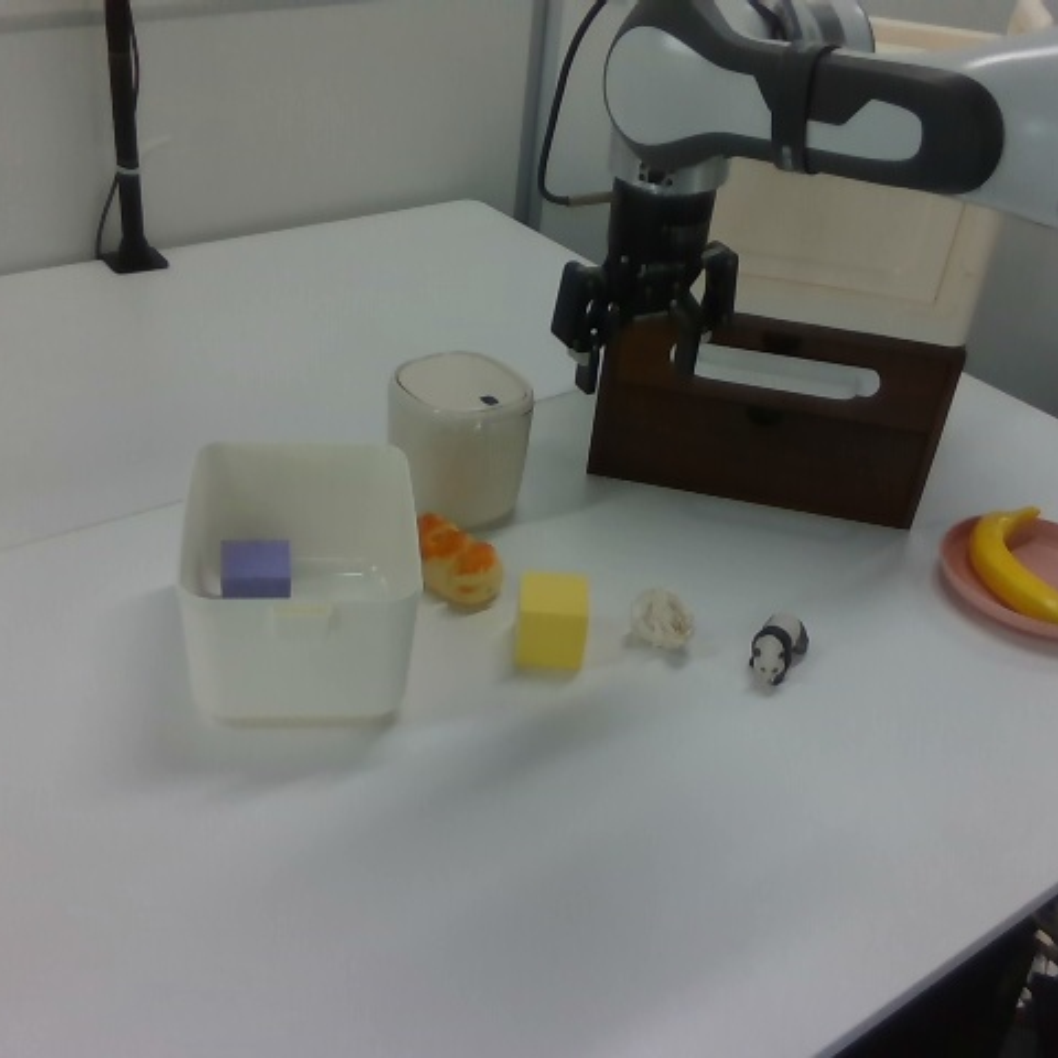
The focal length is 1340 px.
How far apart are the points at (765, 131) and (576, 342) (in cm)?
28.4
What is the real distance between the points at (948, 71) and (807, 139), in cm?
8.0
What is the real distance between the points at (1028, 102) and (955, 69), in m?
0.040
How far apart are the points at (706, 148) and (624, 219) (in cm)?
18.9
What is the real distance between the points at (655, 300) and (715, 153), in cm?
23.9
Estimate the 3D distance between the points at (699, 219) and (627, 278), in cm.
6.9
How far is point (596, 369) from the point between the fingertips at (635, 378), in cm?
5.2
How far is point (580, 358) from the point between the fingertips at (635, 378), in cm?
6.0
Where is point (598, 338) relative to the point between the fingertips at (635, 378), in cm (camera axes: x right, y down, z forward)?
-3.4, -2.3, -5.7
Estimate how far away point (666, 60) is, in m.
0.759
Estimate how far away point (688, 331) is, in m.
1.057
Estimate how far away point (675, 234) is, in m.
0.949
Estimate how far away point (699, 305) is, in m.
1.023
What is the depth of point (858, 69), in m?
0.692
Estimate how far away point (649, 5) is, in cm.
78.2
